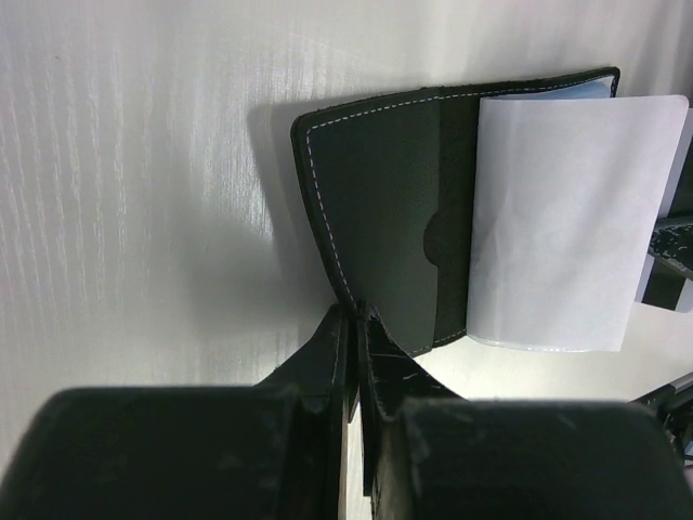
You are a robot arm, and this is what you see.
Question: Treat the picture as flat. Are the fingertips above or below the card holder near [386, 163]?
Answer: Below.

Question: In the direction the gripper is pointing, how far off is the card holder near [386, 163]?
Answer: 25 mm.

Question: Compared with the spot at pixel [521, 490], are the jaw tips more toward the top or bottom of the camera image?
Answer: Top.

